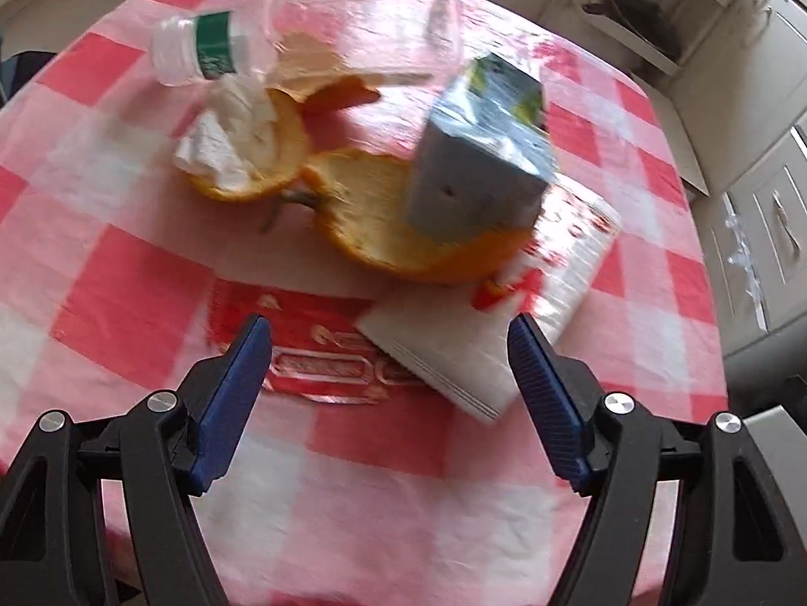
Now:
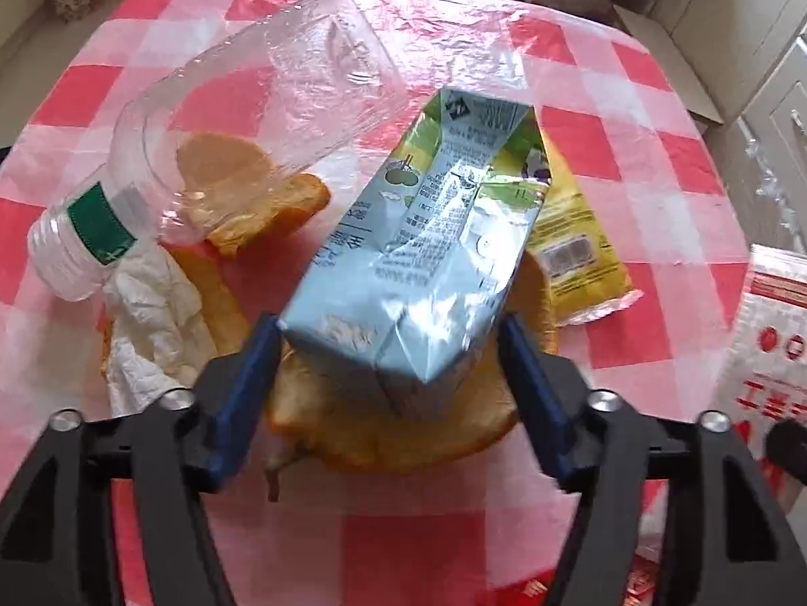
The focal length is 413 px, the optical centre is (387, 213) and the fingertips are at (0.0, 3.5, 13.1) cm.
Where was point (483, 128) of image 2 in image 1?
[511, 86]
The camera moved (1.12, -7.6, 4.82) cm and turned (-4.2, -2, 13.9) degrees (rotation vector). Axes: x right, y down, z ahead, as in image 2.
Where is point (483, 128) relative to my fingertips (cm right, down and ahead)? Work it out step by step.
Match in image 1: (511, 86)
Lens distortion: too large to triangulate
Estimated depth ≈ 14.2 cm
Right of the camera ≈ 3.5 cm
Down from the camera ≈ -3.0 cm
Offset = (right, down, depth) - fingertips = (3.5, -3.0, 14.2) - (0.0, 3.5, 13.1) = (3.5, -6.5, 1.1) cm
Would closing now pinch that exact spot? no
